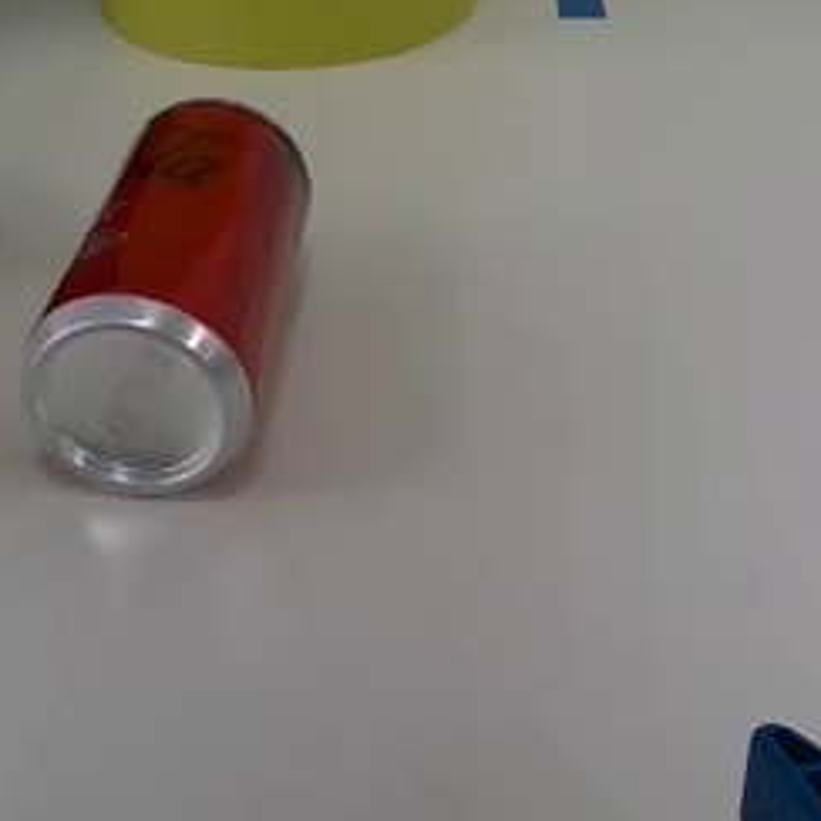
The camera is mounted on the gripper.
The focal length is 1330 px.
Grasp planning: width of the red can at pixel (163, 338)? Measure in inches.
About 1.9 inches.

